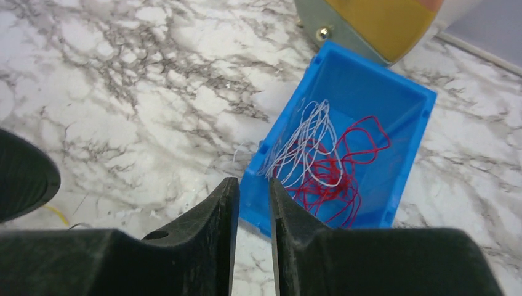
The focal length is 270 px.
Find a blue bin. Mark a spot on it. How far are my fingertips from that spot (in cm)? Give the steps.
Where the fingertips would meet: pixel (253, 183), depth ≈ 14.9 cm
Blue bin: pixel (406, 160), depth ≈ 28.6 cm
Forward = object depth - fingertip depth = 28.6 - 14.9 = 13.7 cm
Right of the fingertips ≈ 16.1 cm
Down from the fingertips ≈ -0.7 cm
Straight-line distance = √(forward² + right² + down²) = √(13.7² + 16.1² + (-0.7)²) = 21.2 cm
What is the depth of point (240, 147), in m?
0.398
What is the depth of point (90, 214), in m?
0.348
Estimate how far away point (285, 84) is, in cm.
44.3
